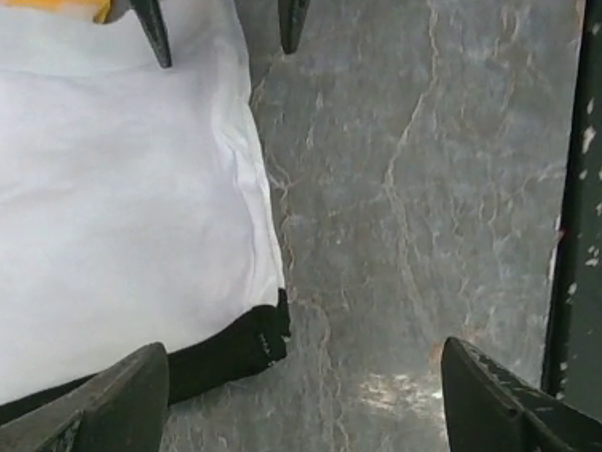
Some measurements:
Seen from the camera, pixel 269,288 lies at a depth of 9 inches.
Seen from the camera, pixel 267,412 lies at a depth of 9 inches.
Seen from the camera, pixel 537,376 lies at a depth of 9 inches.
Seen from the camera, pixel 249,24 lies at a depth of 12 inches.
Seen from the camera, pixel 449,229 lies at a depth of 10 inches.
Seen from the camera, pixel 505,304 lies at a depth of 10 inches.
